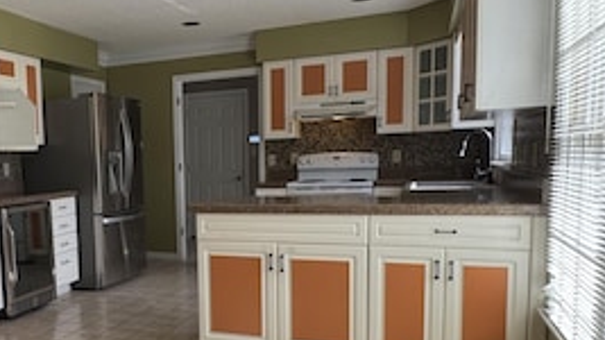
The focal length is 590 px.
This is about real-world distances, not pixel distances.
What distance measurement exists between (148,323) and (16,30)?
2671mm

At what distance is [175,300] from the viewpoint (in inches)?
189

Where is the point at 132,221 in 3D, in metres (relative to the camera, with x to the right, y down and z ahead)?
(-1.69, 0.50, 5.64)

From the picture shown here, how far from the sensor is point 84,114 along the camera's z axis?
505 centimetres

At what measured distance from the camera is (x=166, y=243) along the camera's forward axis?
6.67m

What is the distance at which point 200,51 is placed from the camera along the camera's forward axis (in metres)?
6.47

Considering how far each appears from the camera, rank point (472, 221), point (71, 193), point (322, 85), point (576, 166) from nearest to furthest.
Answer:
point (576, 166), point (472, 221), point (71, 193), point (322, 85)

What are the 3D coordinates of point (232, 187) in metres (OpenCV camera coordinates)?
(-0.83, 0.19, 6.66)

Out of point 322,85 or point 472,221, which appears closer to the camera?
point 472,221

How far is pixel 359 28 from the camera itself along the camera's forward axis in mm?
5867

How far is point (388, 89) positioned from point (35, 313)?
3.69 m

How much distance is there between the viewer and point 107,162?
205 inches

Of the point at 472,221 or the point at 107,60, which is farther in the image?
the point at 107,60

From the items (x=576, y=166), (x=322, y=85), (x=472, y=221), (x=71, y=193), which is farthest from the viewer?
(x=322, y=85)

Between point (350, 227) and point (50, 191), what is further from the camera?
point (50, 191)

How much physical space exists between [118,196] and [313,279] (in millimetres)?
2789

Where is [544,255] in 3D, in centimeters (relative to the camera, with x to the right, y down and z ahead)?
(102, 40, 304)

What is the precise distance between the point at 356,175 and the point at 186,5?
2.24 m

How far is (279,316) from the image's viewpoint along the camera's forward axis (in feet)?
10.8

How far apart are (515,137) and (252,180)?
2988 millimetres

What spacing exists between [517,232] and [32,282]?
3321 millimetres

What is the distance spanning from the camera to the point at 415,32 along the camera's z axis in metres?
5.78

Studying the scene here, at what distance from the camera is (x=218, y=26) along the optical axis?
18.6 ft
